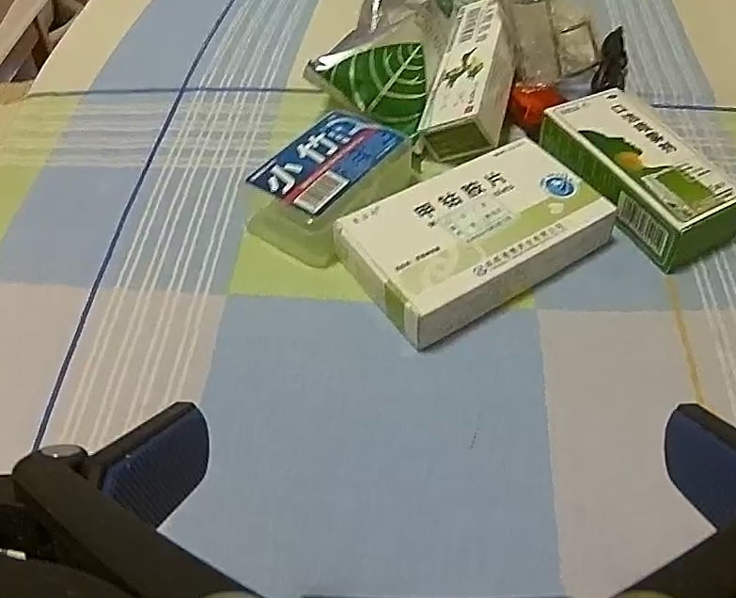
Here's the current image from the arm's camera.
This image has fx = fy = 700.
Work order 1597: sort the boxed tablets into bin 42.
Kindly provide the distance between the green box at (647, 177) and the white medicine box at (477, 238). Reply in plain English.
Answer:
3.9 in
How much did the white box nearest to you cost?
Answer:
I can't tell its price from a photo.
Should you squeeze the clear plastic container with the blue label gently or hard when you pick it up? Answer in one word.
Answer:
Gently
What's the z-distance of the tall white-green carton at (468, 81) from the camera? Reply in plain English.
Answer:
The depth is 15.0 in.
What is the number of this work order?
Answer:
Work order 1597
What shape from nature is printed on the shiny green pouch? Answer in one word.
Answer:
Leaf
